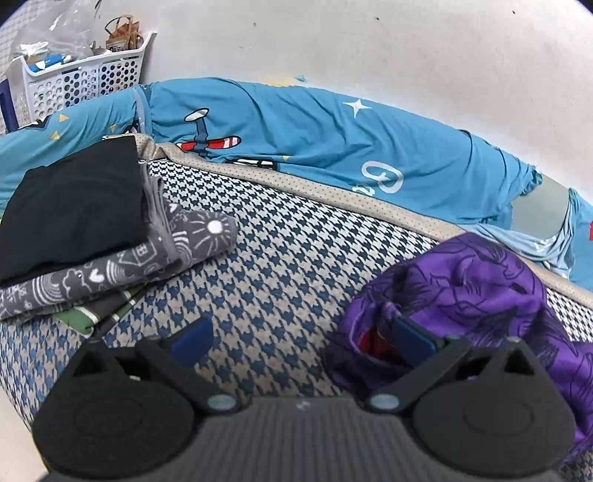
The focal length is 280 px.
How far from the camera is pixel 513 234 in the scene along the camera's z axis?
38.3 centimetres

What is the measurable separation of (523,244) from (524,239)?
0.040ft

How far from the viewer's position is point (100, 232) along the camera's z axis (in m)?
0.20

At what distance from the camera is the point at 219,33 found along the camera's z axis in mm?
472

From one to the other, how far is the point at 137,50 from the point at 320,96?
1.817 ft

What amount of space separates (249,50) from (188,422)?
66.3 centimetres

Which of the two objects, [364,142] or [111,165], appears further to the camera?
[364,142]

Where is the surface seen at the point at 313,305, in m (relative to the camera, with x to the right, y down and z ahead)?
(0.012, 0.055, 0.301)

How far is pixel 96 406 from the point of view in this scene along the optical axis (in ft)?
0.15

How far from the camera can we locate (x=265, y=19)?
42.8cm

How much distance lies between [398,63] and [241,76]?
0.35 meters

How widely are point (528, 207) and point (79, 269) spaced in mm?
639

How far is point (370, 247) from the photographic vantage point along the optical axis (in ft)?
1.25

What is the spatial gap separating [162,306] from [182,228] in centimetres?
8.8

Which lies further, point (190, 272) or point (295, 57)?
point (295, 57)

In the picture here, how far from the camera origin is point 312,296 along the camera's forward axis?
0.31m

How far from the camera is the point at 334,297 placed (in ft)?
1.02

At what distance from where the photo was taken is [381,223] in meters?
0.44

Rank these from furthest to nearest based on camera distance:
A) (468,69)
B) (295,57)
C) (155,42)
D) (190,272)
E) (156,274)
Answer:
(155,42) → (295,57) → (468,69) → (190,272) → (156,274)

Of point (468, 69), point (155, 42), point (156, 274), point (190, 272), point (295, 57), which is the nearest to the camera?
point (156, 274)

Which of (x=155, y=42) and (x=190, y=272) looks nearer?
(x=190, y=272)

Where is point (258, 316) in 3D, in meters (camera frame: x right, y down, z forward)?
(-0.047, 0.064, 0.281)

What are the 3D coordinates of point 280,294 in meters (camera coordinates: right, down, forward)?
(-0.026, 0.044, 0.307)
